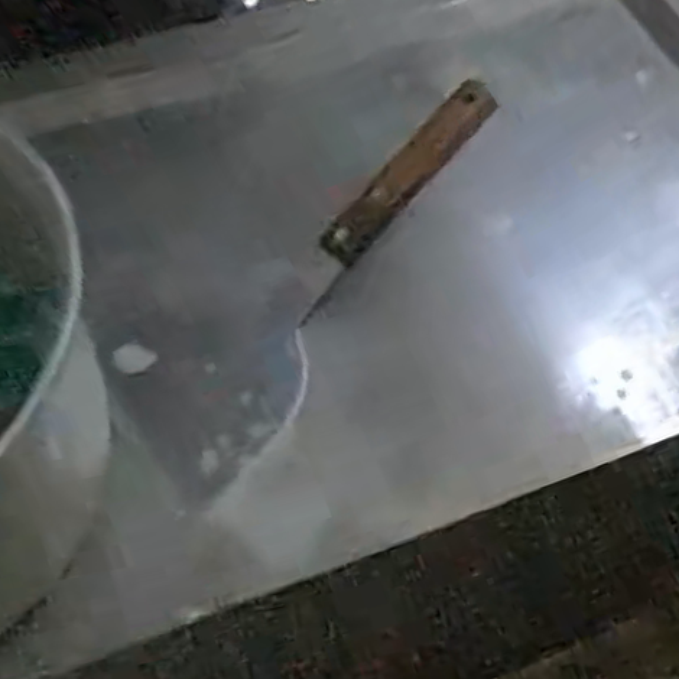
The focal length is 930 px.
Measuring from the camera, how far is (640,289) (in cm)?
48.8

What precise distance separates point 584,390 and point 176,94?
0.949 ft

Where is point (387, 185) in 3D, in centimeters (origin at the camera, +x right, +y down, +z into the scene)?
(2.5, -8.0, 48.0)

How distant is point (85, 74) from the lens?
53.9 cm

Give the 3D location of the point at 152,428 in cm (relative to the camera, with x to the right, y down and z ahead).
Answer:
(-8.9, 4.3, 44.7)

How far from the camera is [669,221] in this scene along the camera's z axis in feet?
1.690

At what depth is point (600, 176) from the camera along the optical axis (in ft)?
1.758

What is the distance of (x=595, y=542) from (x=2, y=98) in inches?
18.15

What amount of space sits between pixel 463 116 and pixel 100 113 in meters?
0.209

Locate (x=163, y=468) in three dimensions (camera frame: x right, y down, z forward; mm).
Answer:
(-82, 61, 437)

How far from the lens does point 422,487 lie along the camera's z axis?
42.7 centimetres

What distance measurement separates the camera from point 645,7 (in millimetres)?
618

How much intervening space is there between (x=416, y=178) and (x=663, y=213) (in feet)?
0.492

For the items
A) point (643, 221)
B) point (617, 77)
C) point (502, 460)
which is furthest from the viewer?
point (617, 77)

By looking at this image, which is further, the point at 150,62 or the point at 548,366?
the point at 150,62

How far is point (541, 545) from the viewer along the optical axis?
617 millimetres

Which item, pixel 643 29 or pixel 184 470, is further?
pixel 643 29

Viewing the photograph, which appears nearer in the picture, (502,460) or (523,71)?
(502,460)

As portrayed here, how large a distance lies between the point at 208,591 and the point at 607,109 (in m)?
0.379

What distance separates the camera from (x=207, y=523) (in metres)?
0.423

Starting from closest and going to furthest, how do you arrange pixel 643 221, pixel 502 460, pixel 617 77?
1. pixel 502 460
2. pixel 643 221
3. pixel 617 77

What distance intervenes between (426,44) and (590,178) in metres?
0.148

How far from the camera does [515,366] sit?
1.514 feet
